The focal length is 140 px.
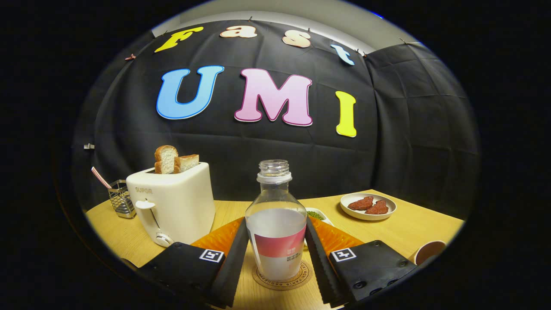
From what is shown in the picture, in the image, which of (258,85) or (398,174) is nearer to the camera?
(258,85)

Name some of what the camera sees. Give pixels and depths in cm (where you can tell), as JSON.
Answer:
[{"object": "coaster", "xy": [301, 276]}, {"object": "bottle", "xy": [275, 223], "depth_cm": 10.8}]

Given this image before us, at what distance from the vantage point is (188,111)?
0.432m

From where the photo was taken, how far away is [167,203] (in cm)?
14.0

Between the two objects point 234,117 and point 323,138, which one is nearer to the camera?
point 234,117

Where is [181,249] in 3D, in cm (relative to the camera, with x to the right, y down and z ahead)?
(-6.8, 7.1, 6.0)

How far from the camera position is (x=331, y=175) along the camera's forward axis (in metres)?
0.674

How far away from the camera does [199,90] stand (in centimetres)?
43.6

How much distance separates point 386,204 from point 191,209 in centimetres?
53.8

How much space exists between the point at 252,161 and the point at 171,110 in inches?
16.40

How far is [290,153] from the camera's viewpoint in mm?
583

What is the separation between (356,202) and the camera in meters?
0.392

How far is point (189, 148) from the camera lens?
44.9 centimetres

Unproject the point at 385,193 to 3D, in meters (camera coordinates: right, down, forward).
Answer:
(0.741, 0.264, 0.756)

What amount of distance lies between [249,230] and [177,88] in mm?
647

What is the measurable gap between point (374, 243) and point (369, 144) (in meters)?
0.911

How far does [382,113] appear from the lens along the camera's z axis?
78.7 centimetres
